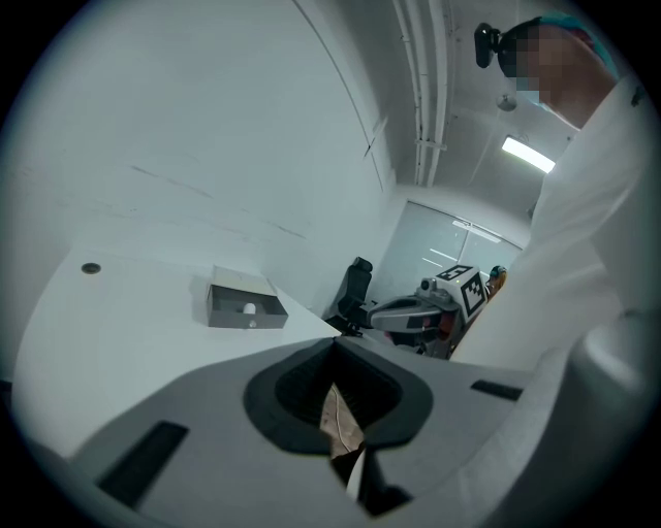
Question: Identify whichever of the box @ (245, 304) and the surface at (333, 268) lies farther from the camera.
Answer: surface at (333, 268)

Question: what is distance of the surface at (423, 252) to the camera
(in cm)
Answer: 229.3

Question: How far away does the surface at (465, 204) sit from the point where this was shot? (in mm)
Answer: 2000

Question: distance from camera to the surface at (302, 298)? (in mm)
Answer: 1427

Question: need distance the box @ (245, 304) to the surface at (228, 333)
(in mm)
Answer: 152

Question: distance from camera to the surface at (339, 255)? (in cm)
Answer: 172.4

